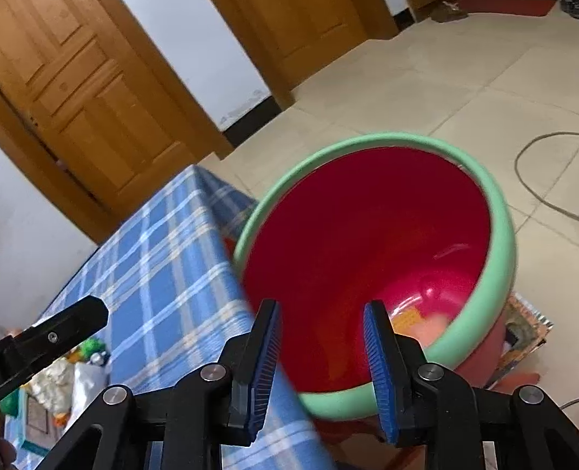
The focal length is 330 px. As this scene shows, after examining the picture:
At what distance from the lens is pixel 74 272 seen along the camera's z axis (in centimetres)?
174.7

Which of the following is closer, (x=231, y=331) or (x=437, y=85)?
(x=231, y=331)

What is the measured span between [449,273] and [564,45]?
4.998 feet

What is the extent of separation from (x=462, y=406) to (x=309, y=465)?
11.2 cm

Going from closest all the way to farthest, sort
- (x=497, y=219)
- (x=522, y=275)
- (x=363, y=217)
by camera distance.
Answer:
(x=497, y=219), (x=363, y=217), (x=522, y=275)

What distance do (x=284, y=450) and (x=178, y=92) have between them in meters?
1.727

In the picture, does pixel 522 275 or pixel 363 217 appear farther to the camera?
pixel 522 275

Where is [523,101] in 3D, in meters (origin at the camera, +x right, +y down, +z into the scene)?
(0.833, -0.482, 0.919)

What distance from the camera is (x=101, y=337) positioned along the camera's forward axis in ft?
1.018

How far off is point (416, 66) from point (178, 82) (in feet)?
3.963

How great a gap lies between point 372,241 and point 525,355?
0.810ft

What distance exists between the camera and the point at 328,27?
1.865 m

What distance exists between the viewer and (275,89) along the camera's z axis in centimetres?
175.6

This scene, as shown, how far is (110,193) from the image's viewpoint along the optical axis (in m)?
1.898

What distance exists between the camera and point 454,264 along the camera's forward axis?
0.378 metres

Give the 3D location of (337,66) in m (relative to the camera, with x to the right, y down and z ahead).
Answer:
(0.279, -1.056, 1.896)

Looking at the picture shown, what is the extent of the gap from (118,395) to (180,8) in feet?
5.807

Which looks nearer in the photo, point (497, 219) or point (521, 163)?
point (497, 219)

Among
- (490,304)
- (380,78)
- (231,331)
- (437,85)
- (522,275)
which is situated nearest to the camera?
(490,304)

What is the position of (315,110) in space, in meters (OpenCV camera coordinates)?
(0.127, -0.639, 1.631)

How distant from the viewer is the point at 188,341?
23.9cm

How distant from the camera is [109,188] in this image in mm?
1880

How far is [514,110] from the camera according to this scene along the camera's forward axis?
0.919 meters
